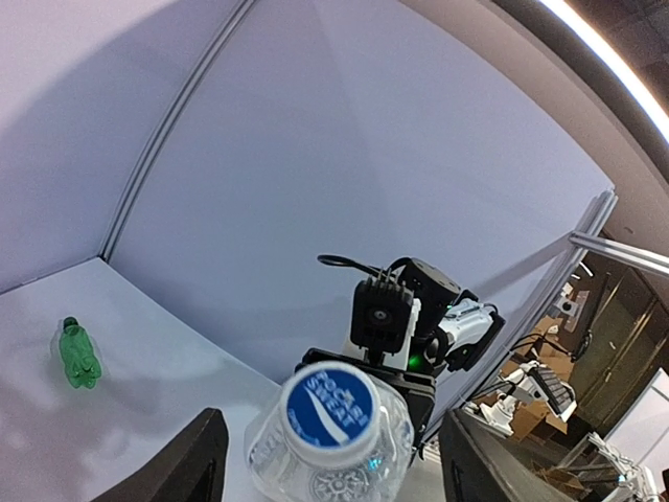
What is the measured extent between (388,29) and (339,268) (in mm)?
576

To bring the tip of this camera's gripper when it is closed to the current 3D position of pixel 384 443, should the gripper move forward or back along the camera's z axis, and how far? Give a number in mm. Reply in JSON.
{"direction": "forward", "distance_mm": 20}

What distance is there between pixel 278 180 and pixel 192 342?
0.423 metres

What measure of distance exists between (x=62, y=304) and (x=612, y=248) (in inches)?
45.93

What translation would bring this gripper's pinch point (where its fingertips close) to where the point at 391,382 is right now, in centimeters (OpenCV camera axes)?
(4.0, 4.1, 13.7)

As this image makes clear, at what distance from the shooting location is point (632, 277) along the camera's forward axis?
3.504 m

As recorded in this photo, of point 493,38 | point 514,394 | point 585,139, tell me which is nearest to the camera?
point 514,394

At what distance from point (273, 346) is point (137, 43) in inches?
29.05

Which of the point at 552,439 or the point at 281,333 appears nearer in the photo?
the point at 281,333

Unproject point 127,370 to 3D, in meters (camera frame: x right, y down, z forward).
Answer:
(-0.378, 0.231, 0.556)

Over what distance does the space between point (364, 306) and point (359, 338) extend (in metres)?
0.027

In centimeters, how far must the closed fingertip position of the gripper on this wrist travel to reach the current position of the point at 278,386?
79.5

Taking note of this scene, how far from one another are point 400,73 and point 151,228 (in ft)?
2.337

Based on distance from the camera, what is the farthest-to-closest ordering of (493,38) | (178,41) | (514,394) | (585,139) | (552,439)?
(552,439) → (585,139) → (493,38) → (514,394) → (178,41)

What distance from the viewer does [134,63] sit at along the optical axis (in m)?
0.526

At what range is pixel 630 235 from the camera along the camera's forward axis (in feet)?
10.131

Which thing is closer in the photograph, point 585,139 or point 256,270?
point 256,270

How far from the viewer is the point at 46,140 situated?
1.405 feet

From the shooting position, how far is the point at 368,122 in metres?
0.766

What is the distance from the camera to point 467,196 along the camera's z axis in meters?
0.786

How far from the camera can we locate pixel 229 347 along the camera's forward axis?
2.843 ft

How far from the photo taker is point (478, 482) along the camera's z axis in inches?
2.57

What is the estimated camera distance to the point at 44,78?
13.90 inches

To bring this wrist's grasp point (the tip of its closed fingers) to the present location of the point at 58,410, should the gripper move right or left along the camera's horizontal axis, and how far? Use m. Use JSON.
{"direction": "left", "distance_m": 0.410}

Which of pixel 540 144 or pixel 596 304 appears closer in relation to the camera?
pixel 596 304

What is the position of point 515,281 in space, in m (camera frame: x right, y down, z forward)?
(0.467, 0.092, 0.821)

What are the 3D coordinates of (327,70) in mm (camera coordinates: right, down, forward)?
(-9, -399, 748)
